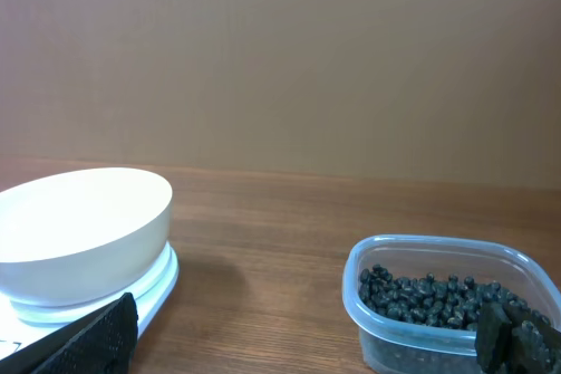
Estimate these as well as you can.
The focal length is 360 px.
the on-screen vertical direction for getting the scale seen at (6,324) to the white bowl seen at (65,237) is up
With the camera unmoved, the horizontal direction the scale seen at (6,324) must move in to be centred is right.
The gripper lines up with the white bowl seen at (65,237) by moving to the left.
